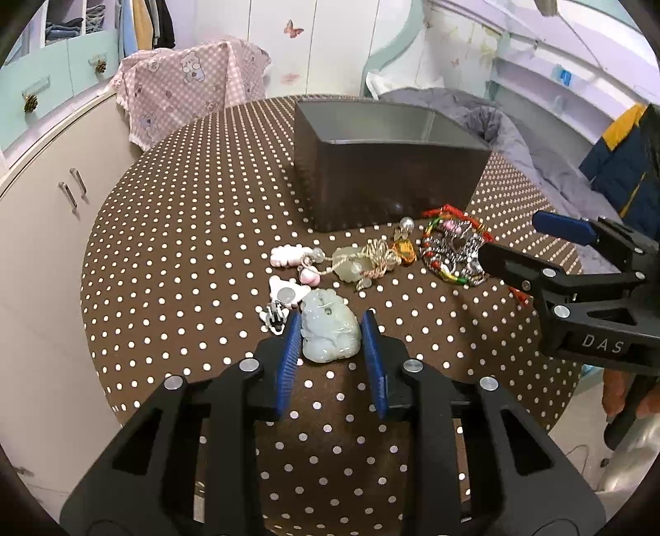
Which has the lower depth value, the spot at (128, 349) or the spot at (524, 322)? the spot at (128, 349)
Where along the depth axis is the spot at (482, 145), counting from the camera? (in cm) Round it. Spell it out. seventeen centimetres
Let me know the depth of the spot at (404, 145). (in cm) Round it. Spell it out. fourteen centimetres
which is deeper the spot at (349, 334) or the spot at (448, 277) the spot at (448, 277)
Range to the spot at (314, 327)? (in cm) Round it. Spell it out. twelve centimetres
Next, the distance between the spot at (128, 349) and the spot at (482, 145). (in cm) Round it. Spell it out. twenty-nine centimetres
